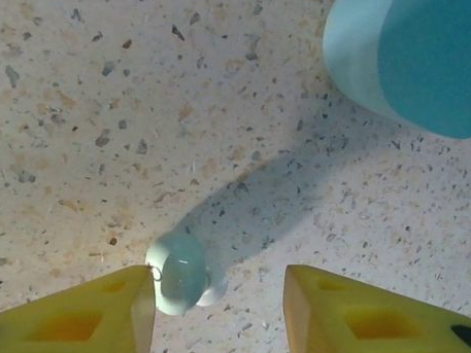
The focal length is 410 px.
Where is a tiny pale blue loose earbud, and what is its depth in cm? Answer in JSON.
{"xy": [179, 275], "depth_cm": 9.8}
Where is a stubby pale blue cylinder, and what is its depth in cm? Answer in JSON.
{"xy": [434, 45], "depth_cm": 9.5}
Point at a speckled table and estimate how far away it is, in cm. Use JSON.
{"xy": [37, 40], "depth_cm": 8.2}
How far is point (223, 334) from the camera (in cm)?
12.8
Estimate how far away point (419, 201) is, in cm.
15.0
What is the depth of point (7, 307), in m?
0.10
